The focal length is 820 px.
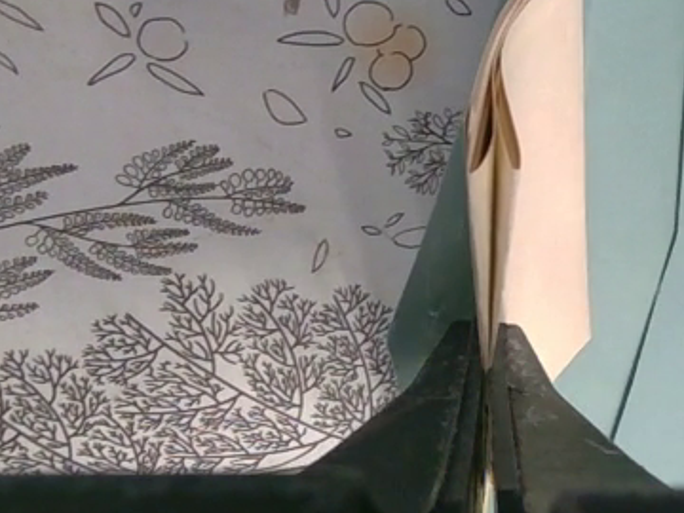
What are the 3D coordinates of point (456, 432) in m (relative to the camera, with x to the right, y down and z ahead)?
(0.013, 0.020, 0.092)

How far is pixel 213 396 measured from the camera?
18.4 centimetres

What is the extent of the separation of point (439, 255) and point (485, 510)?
76 mm

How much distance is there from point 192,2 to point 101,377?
78 mm

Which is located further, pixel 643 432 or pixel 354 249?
pixel 643 432

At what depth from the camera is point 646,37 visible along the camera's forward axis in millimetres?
157

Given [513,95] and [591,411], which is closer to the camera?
[513,95]

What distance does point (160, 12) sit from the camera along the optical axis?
0.15 meters

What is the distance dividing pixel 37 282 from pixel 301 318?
1.98 inches

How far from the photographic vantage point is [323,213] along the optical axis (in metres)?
0.17

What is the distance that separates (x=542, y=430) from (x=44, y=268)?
110 mm

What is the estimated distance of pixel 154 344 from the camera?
6.96 inches

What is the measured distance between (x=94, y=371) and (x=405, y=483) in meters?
0.11

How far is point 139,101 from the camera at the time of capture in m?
0.16

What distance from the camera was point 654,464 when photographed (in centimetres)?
20.9

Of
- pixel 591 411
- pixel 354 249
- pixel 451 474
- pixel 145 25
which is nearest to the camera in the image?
pixel 451 474

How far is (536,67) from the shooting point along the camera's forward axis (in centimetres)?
12.9

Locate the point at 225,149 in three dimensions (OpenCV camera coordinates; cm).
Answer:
(-2.1, -2.0, 16.1)

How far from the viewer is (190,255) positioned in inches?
6.66

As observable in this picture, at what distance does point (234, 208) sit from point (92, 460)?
0.212 feet

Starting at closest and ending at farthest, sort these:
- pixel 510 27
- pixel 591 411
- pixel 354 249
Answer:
pixel 510 27
pixel 354 249
pixel 591 411

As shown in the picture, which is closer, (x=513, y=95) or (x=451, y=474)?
(x=451, y=474)

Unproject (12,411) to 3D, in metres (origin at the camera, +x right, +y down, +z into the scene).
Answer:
(-0.064, 0.031, 0.179)
